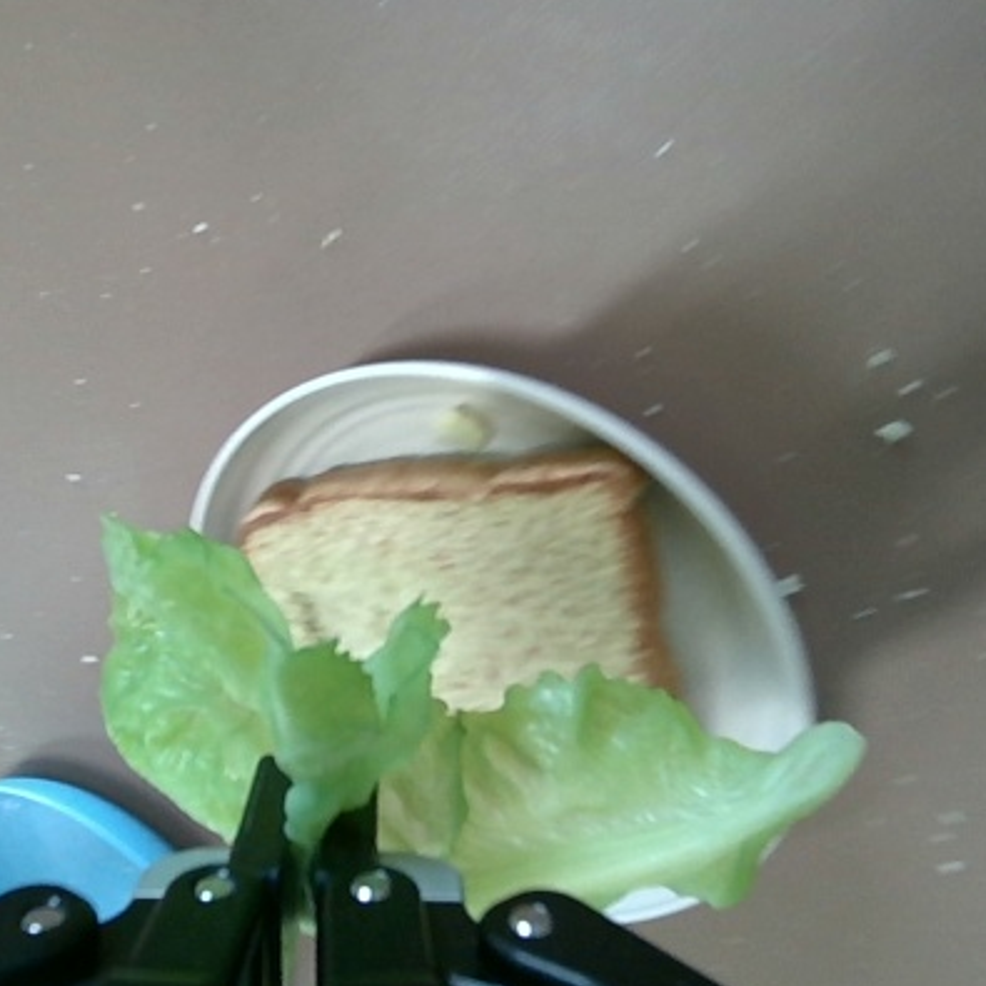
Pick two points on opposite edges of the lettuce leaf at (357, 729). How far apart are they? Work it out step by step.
True span ~ 12.0 cm
Edge pixels: (110, 656), (768, 850)
Span in pixels = sqrt((768 - 110)**2 + (850 - 656)**2) = 686 px
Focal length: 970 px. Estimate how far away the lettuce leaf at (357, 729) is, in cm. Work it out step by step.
Distance from the camera = focal length * true span / span in pixels = 970 * 12.0 / 686 = 17.0 cm
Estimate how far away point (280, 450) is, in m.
0.295
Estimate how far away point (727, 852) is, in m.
0.162
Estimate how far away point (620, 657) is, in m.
0.266
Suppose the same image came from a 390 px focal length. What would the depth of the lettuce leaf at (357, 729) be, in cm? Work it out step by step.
Distance from the camera = focal length * true span / span in pixels = 390 * 12.0 / 686 = 6.8 cm
